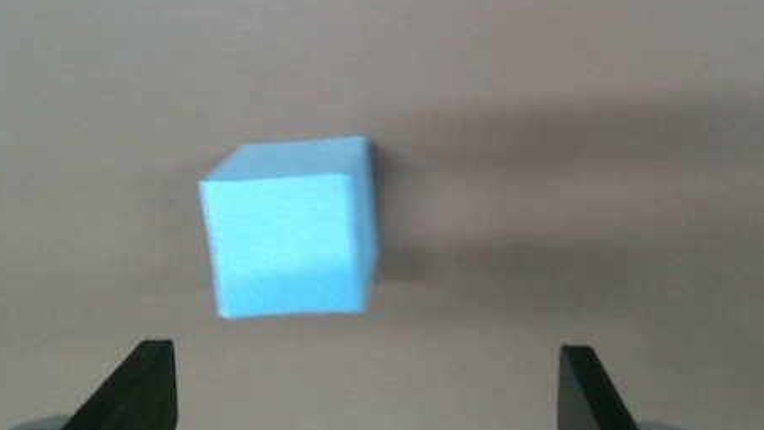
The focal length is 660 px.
How much do the fingers need to go left or right to get in line with the sky-blue block? Use mm.
=> left 39
fingertips to the sky-blue block, forward component along the tool axis only? Use mm.
=> 96
Does pointing the jaws straight at the sky-blue block require an upward or a downward shift in the gripper camera image?
=> up
